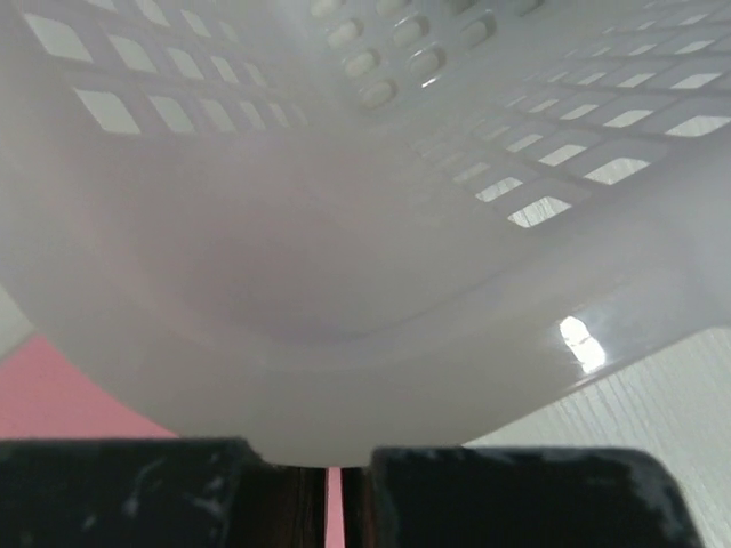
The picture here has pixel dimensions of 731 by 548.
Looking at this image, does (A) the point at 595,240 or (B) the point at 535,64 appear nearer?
(A) the point at 595,240

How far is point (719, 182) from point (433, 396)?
38 mm

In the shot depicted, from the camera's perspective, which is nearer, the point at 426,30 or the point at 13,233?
the point at 13,233

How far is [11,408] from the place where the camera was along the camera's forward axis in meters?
0.17

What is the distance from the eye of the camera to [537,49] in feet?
0.46

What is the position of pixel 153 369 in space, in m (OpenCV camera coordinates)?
(-0.025, 0.011, 0.057)

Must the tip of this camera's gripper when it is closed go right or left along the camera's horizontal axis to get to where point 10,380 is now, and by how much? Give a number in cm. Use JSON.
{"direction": "left", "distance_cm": 11.3}

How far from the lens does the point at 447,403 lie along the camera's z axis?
56 millimetres

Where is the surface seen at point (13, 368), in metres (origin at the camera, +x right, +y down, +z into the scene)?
(-0.121, 0.032, 0.163)

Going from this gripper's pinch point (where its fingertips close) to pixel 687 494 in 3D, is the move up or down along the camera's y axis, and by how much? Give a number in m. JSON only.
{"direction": "down", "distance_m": 0.052}

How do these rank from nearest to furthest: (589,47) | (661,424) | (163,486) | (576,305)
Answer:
(163,486) → (576,305) → (589,47) → (661,424)

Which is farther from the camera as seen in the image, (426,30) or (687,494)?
(687,494)

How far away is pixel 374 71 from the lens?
146 millimetres

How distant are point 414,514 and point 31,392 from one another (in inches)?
7.07

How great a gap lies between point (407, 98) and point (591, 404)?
0.370 feet

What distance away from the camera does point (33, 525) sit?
0.098 ft

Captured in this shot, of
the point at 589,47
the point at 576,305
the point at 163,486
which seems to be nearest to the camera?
the point at 163,486

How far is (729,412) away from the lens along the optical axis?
16.1 cm

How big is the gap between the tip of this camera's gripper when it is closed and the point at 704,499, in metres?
0.13

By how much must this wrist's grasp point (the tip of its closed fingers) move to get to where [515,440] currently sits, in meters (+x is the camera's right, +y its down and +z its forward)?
(0.058, 0.033, 0.014)

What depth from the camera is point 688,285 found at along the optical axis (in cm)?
5.2

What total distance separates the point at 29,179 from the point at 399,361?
0.05m

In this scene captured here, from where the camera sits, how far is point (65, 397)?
0.16m

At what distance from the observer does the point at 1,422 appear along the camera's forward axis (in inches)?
6.55

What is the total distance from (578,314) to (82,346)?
0.06m

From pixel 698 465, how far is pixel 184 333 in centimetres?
17.7

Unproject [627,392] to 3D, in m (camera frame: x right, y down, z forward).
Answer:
(0.084, 0.038, 0.160)
